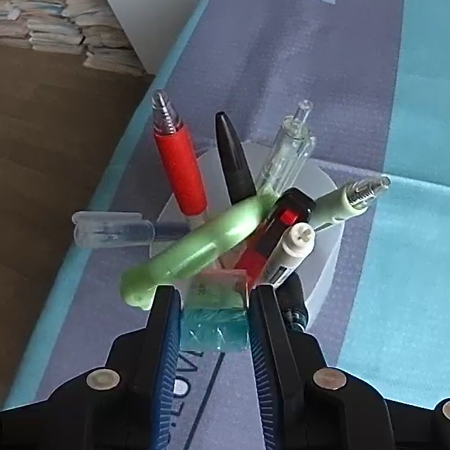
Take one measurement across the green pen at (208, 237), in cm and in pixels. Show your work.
True span: about 6.2 cm
Edges: (123, 299), (265, 197)
Span in pixels = sqrt((265 - 123)^2 + (299 - 197)^2) = 175 px
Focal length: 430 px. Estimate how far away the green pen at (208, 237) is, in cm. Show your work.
Depth = focal length * true span / span in pixels = 430 * 6.2 / 175 = 15.2 cm
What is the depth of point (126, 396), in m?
0.075
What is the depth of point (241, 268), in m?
0.144
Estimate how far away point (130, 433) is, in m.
0.067
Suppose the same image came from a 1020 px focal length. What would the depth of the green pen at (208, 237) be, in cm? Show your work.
Depth = focal length * true span / span in pixels = 1020 * 6.2 / 175 = 36.1 cm
